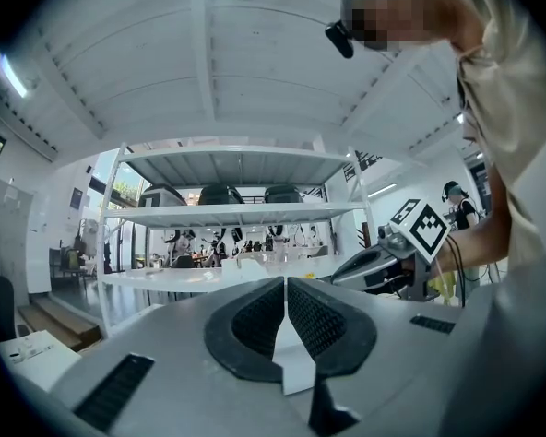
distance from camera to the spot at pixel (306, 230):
4.26 m
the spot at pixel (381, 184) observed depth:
3.94 m
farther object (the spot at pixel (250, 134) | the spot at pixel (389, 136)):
the spot at pixel (389, 136)
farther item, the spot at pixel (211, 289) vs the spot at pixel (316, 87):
the spot at pixel (316, 87)
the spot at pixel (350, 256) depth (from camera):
1.34 m
